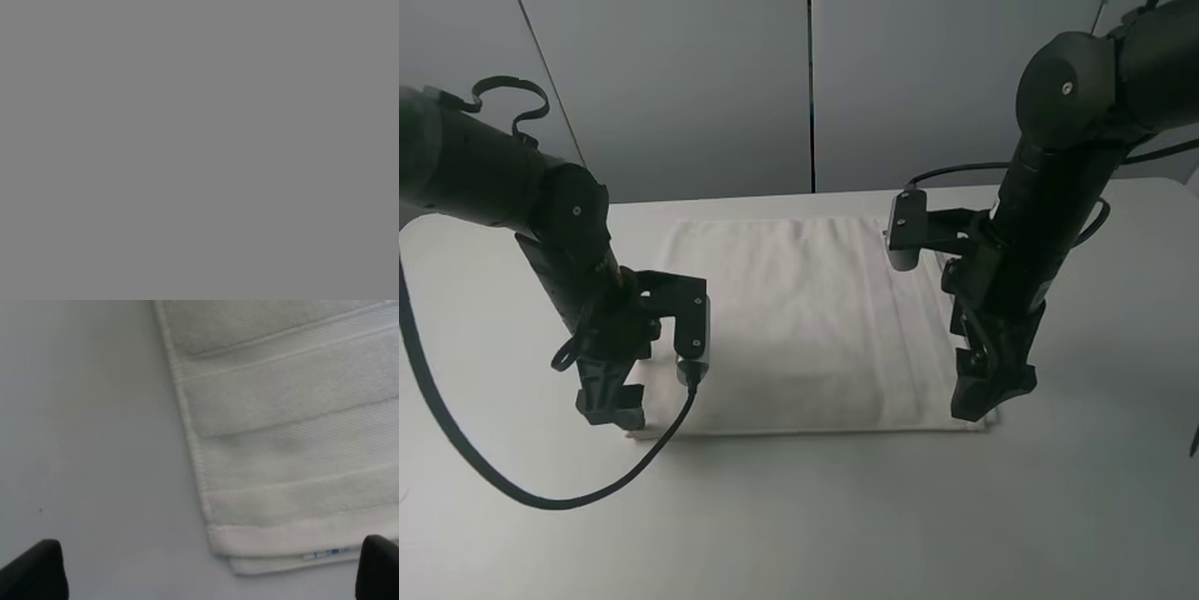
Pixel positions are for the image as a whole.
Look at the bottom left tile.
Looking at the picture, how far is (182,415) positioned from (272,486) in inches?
2.22

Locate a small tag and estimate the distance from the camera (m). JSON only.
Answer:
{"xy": [324, 553], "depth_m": 0.192}

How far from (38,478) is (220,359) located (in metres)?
0.119

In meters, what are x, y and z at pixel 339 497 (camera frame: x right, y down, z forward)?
(0.066, 0.022, 0.183)

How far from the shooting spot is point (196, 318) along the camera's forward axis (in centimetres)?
17.3

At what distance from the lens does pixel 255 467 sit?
18.6 cm

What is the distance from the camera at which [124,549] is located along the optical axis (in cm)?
21.3

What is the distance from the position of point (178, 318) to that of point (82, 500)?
109mm

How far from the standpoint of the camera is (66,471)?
0.206 m

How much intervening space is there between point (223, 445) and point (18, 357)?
0.370 feet

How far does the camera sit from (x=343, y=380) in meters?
0.169

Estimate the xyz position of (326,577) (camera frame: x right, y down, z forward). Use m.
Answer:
(0.065, 0.065, 0.197)

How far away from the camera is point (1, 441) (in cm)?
20.8

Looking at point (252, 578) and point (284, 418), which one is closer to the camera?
point (284, 418)

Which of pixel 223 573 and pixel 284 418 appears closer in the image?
pixel 284 418

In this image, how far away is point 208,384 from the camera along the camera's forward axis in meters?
0.179

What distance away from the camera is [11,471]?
0.695ft
